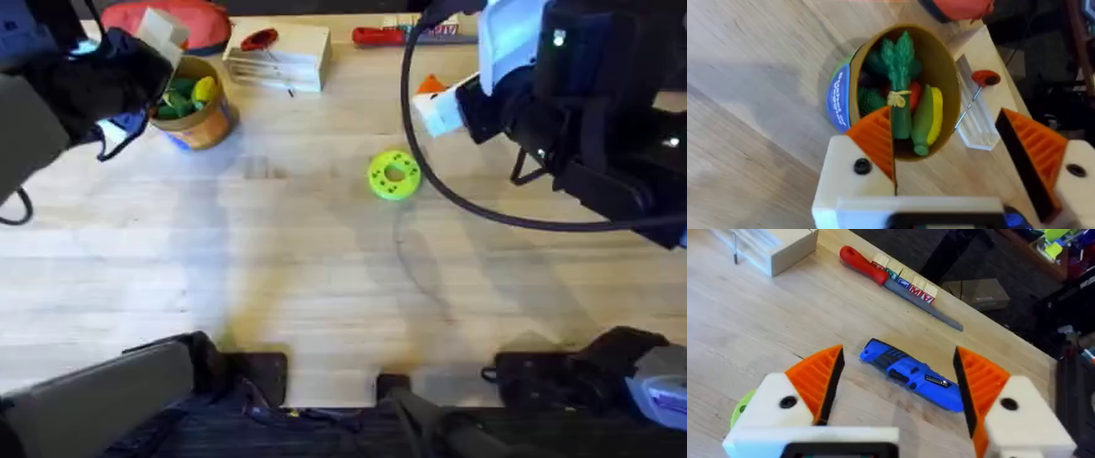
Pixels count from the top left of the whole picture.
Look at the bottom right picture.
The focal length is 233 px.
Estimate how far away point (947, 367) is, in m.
0.459
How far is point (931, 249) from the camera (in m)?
2.177
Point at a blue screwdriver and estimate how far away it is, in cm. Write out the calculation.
Position in the image: (913, 376)
Edges: (908, 388), (922, 362)
Apparent size = √((922 − 908)² + (388 − 362)²) = 30 px
Physical size ≈ 4.9 cm
Distance = focal length × physical size ÷ apparent size = 233 × 4.9 ÷ 30 = 38.1 cm
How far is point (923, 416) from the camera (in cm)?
39.1
